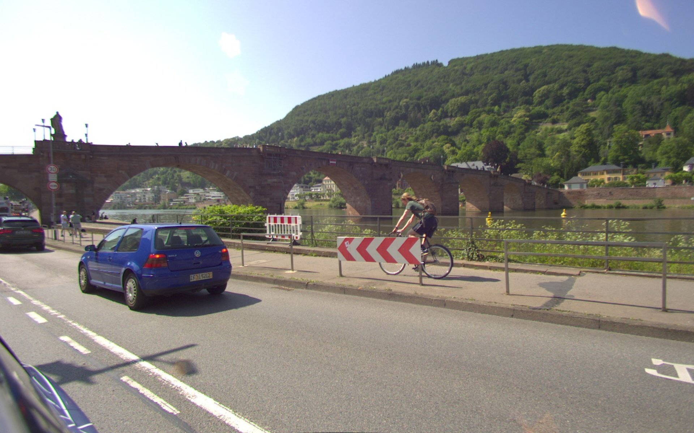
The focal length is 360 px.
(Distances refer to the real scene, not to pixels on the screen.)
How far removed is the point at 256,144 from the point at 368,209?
27.0m

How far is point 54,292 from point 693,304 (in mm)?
11863

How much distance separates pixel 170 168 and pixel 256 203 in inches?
542

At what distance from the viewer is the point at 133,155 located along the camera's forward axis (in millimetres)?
47223

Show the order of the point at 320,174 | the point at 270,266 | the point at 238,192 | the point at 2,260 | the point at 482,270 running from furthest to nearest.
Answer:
the point at 320,174 > the point at 238,192 > the point at 2,260 > the point at 270,266 > the point at 482,270

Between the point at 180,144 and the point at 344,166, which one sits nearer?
the point at 180,144

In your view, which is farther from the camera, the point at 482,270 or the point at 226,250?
the point at 482,270

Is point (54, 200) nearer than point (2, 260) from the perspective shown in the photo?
No

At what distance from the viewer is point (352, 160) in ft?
243

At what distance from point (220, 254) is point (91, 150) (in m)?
48.2

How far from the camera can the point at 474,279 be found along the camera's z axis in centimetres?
732

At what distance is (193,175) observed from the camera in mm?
59739

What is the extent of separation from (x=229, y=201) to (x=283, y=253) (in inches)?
2175

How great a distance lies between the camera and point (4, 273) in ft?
36.8

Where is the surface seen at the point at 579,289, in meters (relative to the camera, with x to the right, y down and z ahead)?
(4.10, 1.24, 6.20)

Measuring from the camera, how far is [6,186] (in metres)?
39.7

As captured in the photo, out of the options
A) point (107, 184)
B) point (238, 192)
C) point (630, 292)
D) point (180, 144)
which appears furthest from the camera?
point (238, 192)

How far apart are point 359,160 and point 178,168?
35486mm

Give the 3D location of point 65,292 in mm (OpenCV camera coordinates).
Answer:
(-6219, 1690, 8113)

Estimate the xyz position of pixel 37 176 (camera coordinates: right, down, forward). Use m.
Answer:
(-34.93, -4.38, 41.38)

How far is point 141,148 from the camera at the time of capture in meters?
47.7

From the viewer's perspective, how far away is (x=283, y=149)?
61750 mm

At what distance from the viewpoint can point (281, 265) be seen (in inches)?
405
